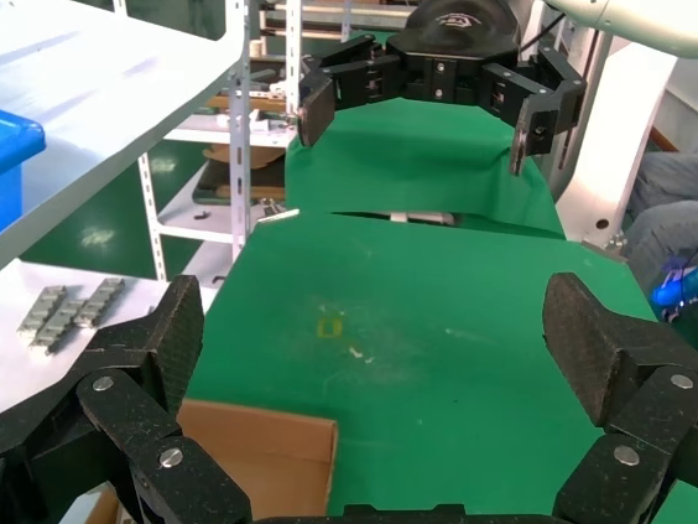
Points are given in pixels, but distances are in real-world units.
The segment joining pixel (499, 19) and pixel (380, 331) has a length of 0.44 m.
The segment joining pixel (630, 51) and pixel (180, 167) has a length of 2.19 m.
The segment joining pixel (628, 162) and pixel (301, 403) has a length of 1.86 m.
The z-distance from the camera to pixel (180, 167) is 2.93 m.
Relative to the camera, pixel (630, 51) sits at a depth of 1.78 m.
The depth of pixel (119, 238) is 2.36 m.
